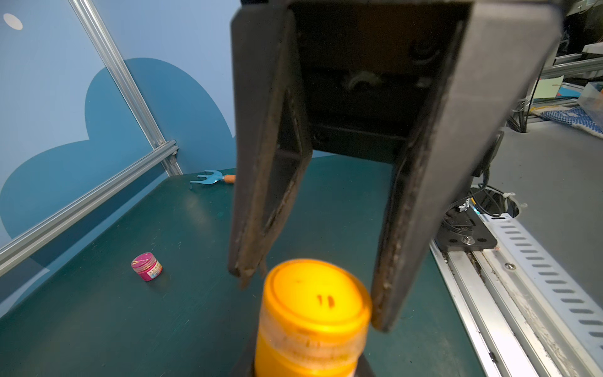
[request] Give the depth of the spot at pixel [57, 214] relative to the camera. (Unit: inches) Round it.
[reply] 17 in
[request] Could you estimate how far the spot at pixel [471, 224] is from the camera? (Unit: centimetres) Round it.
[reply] 31 cm
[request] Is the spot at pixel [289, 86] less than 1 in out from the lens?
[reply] no
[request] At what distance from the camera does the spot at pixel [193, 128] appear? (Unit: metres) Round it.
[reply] 0.63 m
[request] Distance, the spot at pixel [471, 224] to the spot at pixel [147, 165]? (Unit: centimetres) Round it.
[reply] 74 cm
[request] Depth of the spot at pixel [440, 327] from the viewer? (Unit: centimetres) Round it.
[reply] 23 cm
